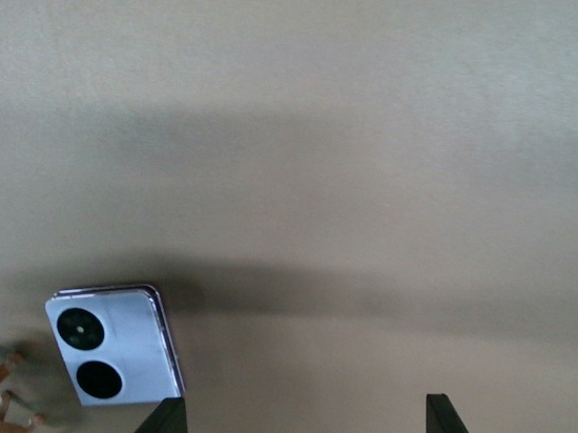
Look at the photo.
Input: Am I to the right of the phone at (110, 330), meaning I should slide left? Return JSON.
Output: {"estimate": true}
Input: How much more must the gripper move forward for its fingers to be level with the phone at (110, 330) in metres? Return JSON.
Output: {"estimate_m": 0.096}
